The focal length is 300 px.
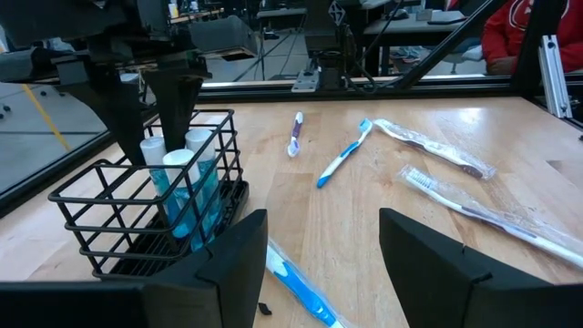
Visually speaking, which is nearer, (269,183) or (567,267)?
(567,267)

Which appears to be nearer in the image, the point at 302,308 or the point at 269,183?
the point at 302,308

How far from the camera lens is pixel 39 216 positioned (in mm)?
333

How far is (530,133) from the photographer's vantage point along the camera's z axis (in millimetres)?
422

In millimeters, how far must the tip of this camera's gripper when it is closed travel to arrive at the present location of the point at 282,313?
133

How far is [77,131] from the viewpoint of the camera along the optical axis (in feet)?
9.235

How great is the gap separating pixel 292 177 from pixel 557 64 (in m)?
0.492

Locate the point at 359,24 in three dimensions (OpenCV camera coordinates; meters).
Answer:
(0.240, -0.523, 1.076)

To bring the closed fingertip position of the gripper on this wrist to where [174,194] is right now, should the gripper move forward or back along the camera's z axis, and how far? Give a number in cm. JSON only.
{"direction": "forward", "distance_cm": 10.2}

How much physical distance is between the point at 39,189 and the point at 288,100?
43.9 centimetres

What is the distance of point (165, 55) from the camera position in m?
0.211

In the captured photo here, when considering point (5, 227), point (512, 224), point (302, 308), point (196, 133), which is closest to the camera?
point (302, 308)

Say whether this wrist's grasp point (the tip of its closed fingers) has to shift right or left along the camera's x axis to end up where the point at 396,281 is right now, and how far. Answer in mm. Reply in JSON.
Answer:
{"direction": "right", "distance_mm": 22}

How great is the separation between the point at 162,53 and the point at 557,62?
610mm

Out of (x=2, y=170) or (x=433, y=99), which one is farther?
(x=2, y=170)

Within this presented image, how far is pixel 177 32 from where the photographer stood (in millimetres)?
209

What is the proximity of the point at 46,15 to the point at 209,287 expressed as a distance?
177mm

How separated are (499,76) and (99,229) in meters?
0.732

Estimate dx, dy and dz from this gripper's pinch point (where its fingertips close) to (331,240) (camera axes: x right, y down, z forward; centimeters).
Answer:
(2.4, 4.8, 15.9)

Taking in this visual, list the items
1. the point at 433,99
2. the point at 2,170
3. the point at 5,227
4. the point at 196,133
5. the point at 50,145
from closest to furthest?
the point at 196,133 < the point at 5,227 < the point at 433,99 < the point at 2,170 < the point at 50,145

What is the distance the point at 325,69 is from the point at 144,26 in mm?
471

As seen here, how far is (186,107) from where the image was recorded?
0.235 meters

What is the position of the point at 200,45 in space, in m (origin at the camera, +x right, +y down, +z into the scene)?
(-0.061, -0.079, 0.192)

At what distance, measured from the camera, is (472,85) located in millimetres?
578

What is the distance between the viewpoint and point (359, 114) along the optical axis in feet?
1.762

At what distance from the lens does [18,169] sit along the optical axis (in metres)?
2.303

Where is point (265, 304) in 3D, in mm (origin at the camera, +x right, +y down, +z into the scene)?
(-21, 102, 217)
